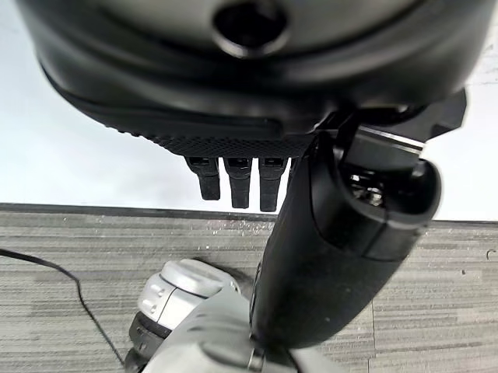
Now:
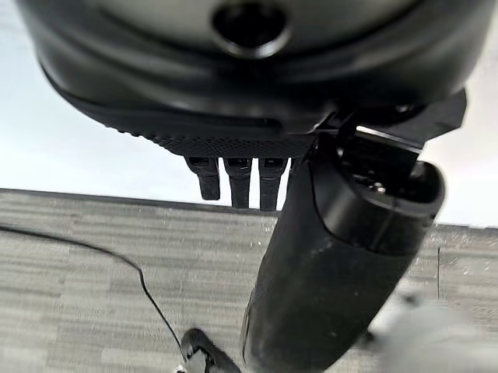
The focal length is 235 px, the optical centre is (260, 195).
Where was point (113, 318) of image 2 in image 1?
[38, 345]
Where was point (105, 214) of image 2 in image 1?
[19, 226]
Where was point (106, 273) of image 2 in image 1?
[25, 294]
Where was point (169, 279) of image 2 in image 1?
[105, 294]
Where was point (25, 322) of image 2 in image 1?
out of view
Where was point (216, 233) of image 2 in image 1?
[160, 239]
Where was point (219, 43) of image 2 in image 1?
on the gripper
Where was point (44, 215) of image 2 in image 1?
out of view
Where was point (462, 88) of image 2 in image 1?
on the gripper
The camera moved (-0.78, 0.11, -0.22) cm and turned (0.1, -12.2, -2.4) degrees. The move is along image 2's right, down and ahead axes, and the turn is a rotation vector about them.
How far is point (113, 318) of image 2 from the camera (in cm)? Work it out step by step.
In image 1: (38, 345)
Lens distortion: small
With the camera's turn undone = (38, 345) rotated by (-0.1, 12.2, 2.4) degrees = (113, 316)
Shift in y = 316 - 318 = -2 px, too small to triangulate
Depth by eye ~ 59.3 cm
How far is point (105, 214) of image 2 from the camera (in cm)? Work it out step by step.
In image 1: (19, 226)
Lens distortion: small
With the camera's turn undone = (19, 226) rotated by (-0.1, 12.2, 2.4) degrees = (103, 214)
Shift in x = 103 - 105 = -2 px, too small to triangulate
Depth by eye ~ 62.7 cm
